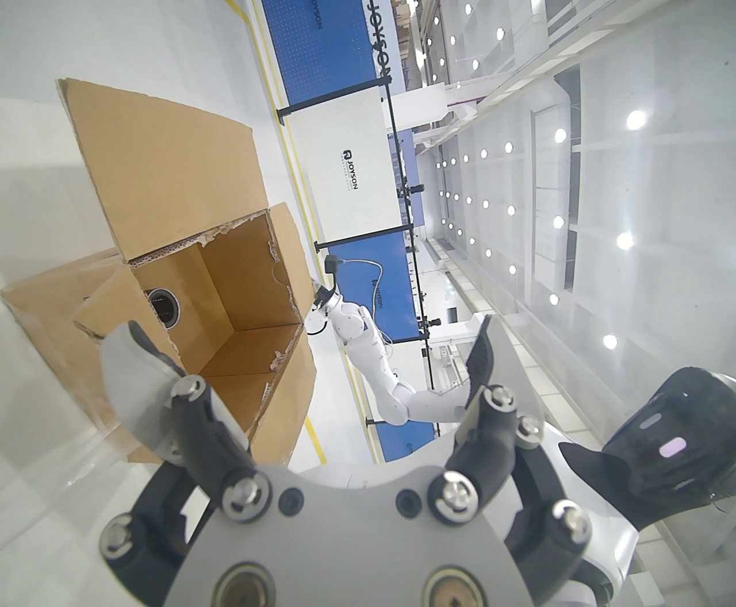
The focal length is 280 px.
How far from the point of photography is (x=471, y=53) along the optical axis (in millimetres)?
5791

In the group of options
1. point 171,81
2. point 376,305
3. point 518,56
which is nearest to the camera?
point 171,81

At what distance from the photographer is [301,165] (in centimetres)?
283.8

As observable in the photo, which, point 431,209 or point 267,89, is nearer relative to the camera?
point 267,89

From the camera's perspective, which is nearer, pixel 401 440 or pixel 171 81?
pixel 171 81

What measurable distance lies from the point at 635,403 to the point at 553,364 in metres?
1.75

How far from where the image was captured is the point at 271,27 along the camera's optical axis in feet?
7.78

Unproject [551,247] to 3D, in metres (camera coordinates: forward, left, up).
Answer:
(5.472, -4.077, 1.249)

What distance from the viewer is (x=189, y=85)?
4.707ft

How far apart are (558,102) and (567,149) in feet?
2.83

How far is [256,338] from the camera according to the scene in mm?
526

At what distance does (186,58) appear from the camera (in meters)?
1.42

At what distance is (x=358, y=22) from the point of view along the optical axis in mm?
2287

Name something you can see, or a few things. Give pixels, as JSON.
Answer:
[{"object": "whole tube", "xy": [161, 304]}]

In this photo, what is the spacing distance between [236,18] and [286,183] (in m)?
1.34

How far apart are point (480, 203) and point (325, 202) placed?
6.22 meters

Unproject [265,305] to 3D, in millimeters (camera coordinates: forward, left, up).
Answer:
(534, 168, 6)

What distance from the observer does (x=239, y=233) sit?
18.85 inches
